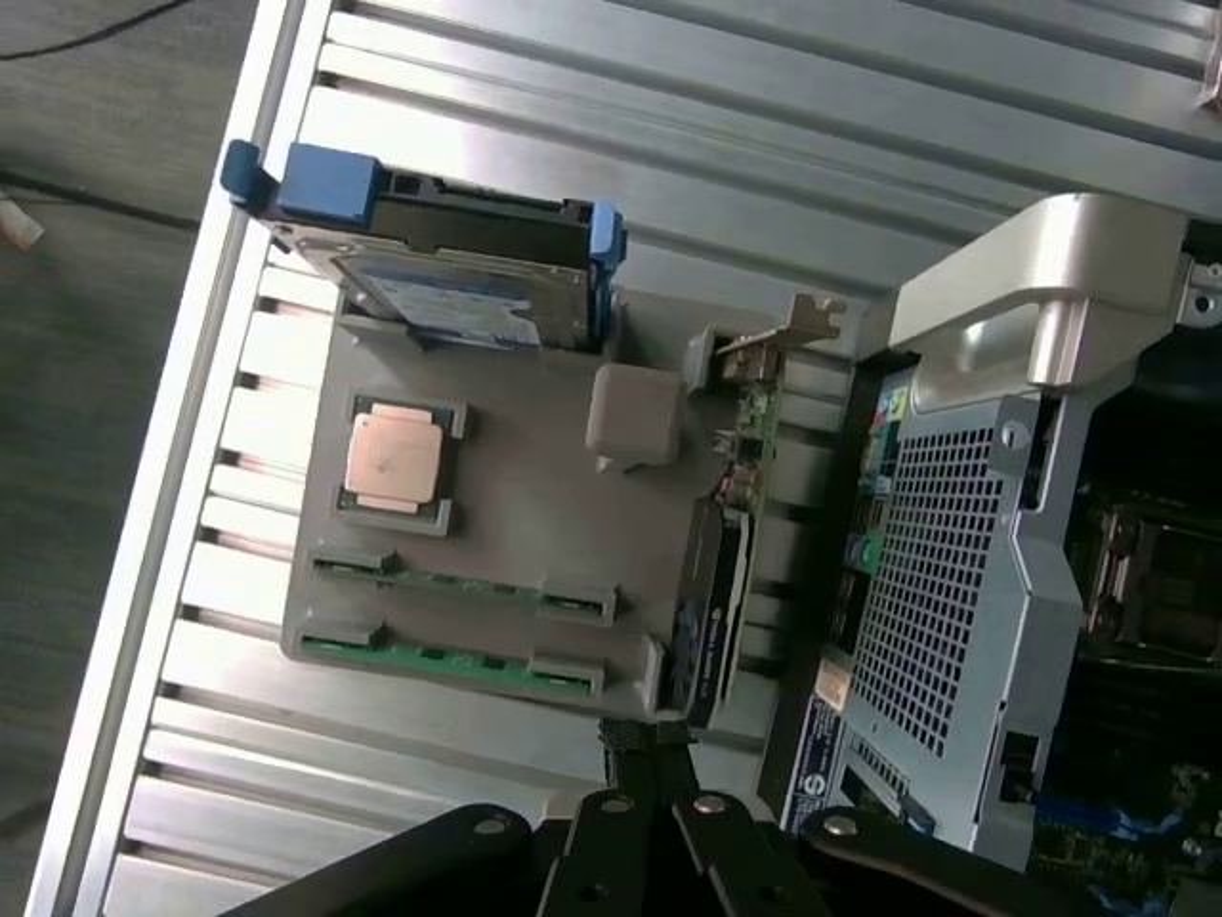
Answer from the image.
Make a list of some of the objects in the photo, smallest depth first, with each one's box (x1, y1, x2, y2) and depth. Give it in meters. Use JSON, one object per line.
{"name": "hard drive", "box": [221, 141, 626, 352], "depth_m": 0.233}
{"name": "gray plastic block", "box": [586, 363, 684, 468], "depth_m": 0.235}
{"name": "green RAM stick", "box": [302, 638, 596, 695], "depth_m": 0.348}
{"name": "green RAM stick", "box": [313, 558, 605, 619], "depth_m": 0.350}

